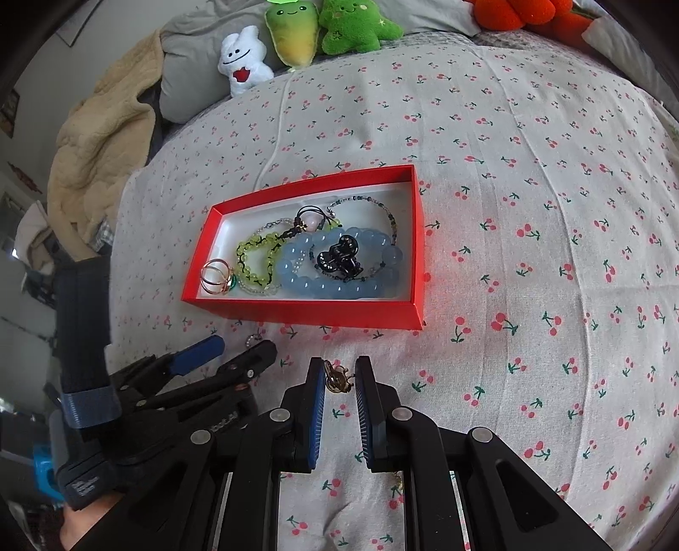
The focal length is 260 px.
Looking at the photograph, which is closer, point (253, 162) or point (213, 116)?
point (253, 162)

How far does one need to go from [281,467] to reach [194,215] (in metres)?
0.34

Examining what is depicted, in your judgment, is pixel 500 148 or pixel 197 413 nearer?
pixel 197 413

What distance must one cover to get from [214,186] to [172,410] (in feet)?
1.03

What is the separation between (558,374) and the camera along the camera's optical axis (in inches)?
4.47

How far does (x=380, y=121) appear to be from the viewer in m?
0.23

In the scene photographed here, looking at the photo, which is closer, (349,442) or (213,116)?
(349,442)

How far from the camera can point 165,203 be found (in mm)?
374

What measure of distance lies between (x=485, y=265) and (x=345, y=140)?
0.647 feet

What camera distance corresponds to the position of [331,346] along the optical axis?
17.8 cm

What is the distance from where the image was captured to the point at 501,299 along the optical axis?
0.479 ft

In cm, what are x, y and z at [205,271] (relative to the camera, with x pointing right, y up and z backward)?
(-11.6, 2.3, -20.1)

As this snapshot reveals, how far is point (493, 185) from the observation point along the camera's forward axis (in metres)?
0.17

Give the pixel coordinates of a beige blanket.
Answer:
[101,143]

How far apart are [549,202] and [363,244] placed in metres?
0.16

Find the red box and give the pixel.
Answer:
(296, 311)

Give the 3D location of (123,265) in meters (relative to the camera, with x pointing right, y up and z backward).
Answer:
(-0.432, 0.066, -0.385)

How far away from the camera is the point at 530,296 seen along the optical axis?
13.8cm

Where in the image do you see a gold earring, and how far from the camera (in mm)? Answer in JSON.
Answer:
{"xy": [335, 378], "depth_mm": 124}

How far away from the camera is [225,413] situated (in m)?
0.11

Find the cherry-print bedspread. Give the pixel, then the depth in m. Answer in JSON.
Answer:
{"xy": [530, 190], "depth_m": 0.158}
